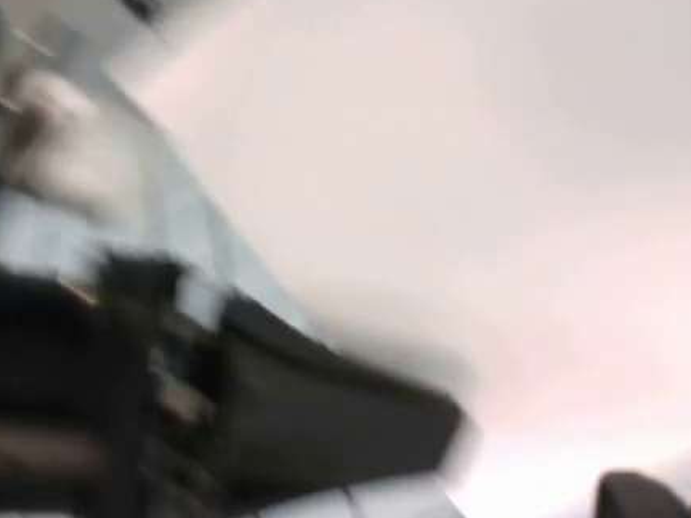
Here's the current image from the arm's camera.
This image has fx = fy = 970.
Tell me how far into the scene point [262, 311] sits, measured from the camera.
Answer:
23.9 cm
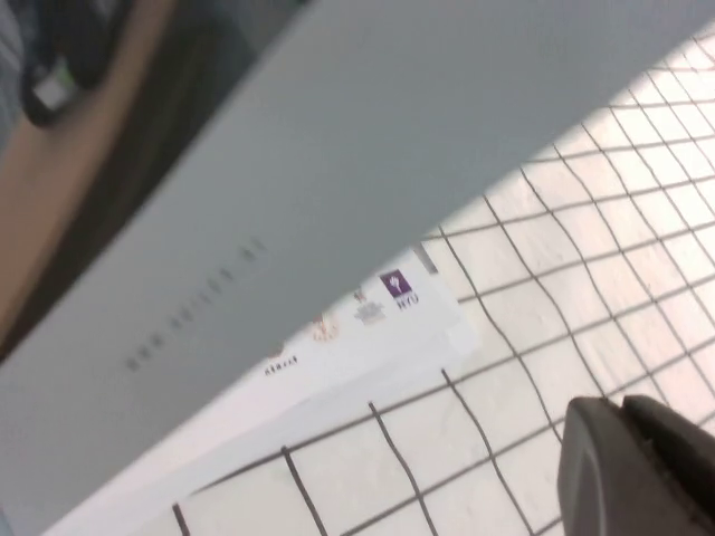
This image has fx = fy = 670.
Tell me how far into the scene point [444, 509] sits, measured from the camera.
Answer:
32.9 cm
